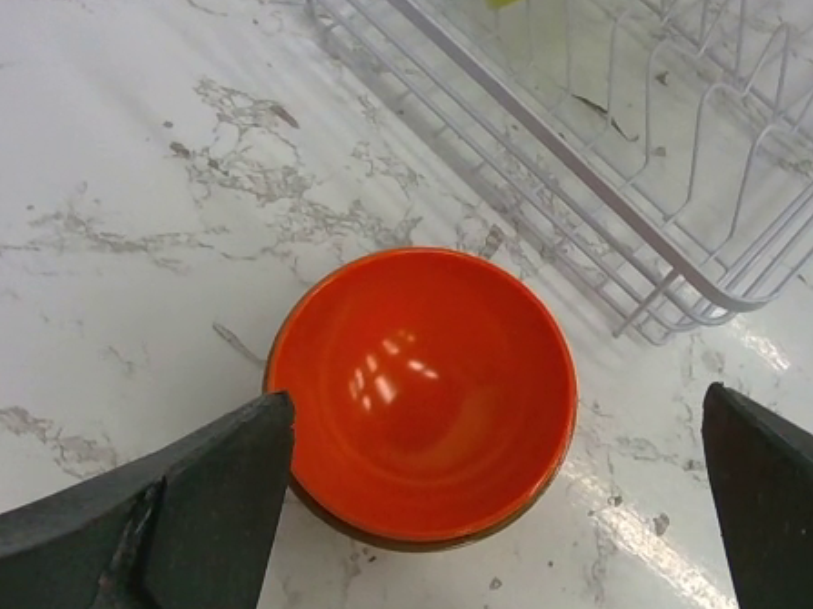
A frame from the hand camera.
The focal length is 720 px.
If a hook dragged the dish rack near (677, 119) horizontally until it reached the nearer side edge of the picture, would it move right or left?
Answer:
Right
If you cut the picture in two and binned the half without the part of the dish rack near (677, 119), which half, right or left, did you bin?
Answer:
Left
